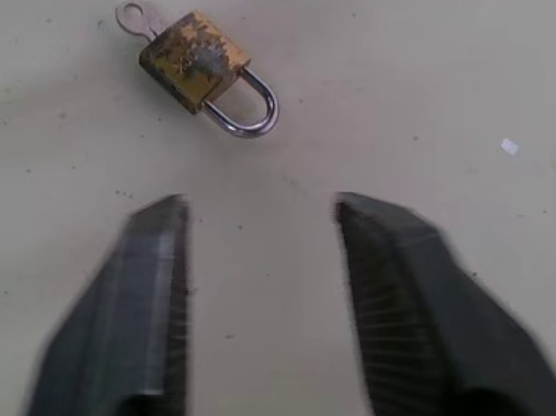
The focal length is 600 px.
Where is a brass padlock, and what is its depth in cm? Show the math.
Position in the image: (190, 56)
Endpoints: (170, 93), (224, 36)
Apparent size = sqrt((224 - 170)**2 + (93 - 36)**2) = 79 px
Physical size ~ 2.2 cm
Distance from the camera = focal length * physical size / apparent size = 600 * 2.2 / 79 = 16.7 cm
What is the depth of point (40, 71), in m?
0.165
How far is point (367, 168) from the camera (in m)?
0.171
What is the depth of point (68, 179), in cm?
15.5
